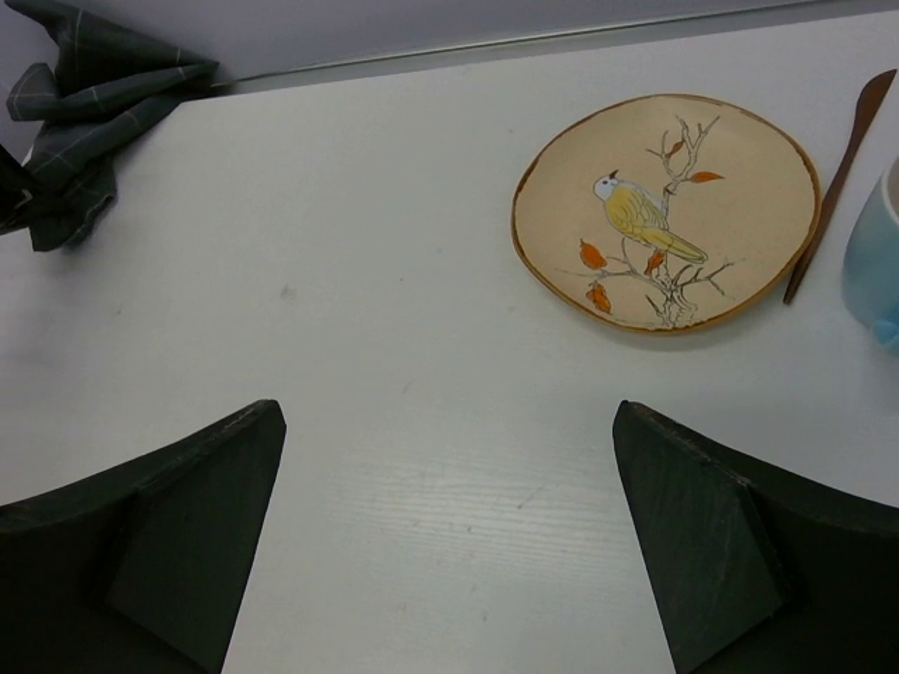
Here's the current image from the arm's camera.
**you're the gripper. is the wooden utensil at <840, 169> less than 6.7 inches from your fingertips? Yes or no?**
No

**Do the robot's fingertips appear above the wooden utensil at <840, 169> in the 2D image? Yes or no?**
No

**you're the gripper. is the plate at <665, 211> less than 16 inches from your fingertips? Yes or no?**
Yes

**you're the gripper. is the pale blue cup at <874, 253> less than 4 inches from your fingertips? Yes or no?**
No

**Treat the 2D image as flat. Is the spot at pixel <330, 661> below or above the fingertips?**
Below

